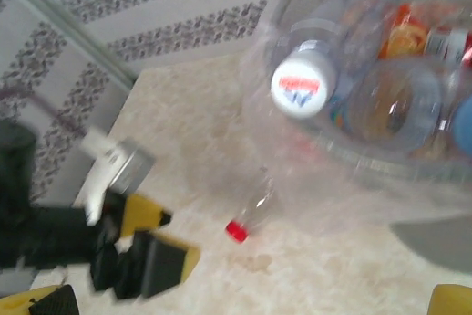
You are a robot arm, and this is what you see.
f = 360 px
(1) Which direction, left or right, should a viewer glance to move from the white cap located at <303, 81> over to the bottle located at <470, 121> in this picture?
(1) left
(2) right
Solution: (2) right
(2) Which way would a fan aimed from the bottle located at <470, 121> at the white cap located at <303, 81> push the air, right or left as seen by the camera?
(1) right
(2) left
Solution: (2) left
